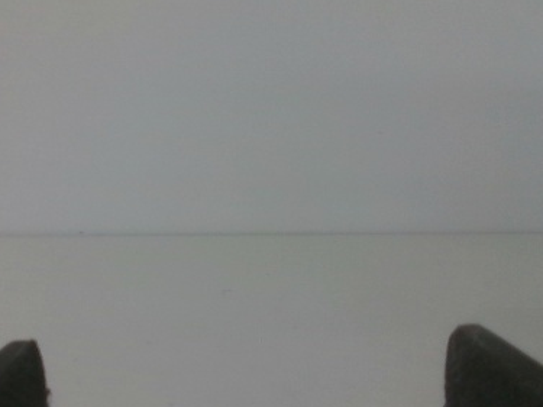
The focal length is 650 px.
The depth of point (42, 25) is 56 centimeters.
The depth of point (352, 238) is 68 centimeters.
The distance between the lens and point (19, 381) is 10 centimeters.
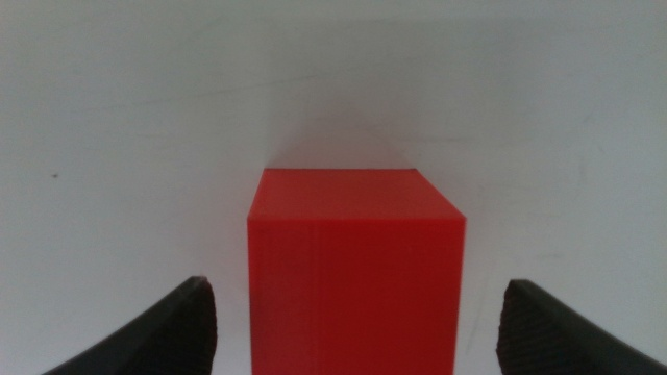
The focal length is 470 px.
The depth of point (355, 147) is 15 centimeters.
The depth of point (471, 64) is 14 centimeters.
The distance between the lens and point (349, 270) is 11 centimeters.
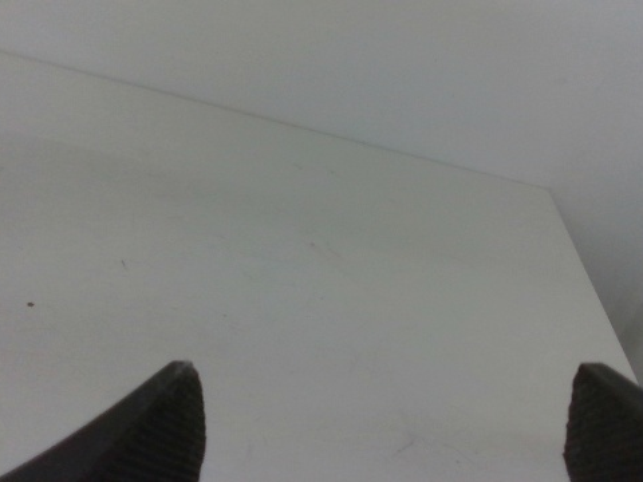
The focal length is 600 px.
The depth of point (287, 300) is 38 centimeters.
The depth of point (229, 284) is 38 centimeters.
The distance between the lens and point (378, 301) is 40 centimeters.
